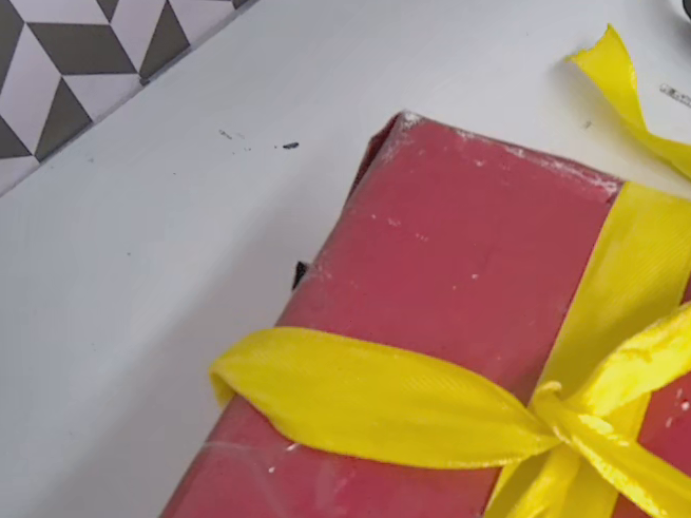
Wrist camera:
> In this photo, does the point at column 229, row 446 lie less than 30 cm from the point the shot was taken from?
Yes.
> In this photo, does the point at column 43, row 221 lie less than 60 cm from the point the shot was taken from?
Yes.
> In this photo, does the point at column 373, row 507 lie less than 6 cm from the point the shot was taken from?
No.
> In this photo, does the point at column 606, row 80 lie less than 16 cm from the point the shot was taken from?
No.
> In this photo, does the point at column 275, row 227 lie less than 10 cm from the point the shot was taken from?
No.
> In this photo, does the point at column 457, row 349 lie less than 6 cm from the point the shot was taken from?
No.
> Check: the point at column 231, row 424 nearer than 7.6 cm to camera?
No.
